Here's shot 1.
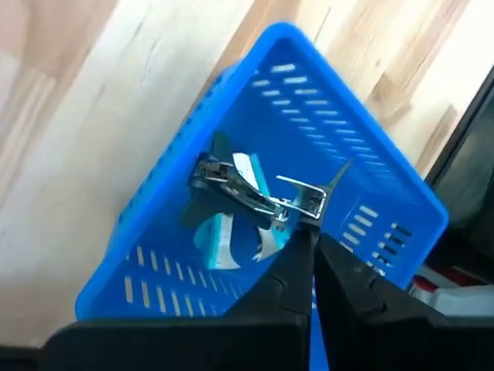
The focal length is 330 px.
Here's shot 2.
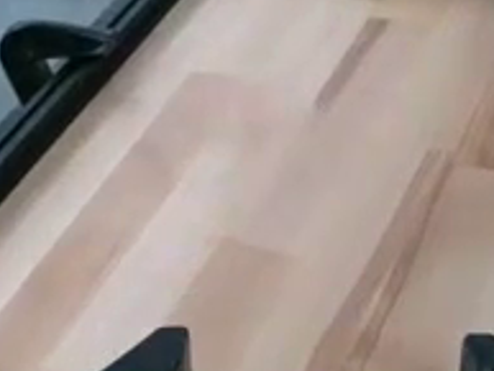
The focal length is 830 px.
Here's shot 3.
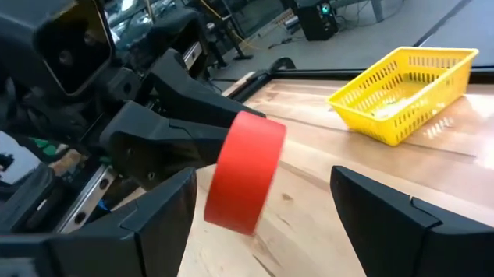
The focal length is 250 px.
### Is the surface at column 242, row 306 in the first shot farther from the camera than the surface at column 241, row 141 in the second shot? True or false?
False

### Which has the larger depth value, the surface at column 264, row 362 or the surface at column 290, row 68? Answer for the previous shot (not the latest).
The surface at column 290, row 68

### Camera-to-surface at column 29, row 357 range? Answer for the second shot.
41.3 centimetres

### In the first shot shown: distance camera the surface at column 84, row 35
16.7 centimetres

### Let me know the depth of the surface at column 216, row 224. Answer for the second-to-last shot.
45.3 centimetres

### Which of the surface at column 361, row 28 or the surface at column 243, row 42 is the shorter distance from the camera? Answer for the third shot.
The surface at column 361, row 28

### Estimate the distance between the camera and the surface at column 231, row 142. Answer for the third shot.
10.1 centimetres

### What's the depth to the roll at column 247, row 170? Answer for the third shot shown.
9.8 centimetres

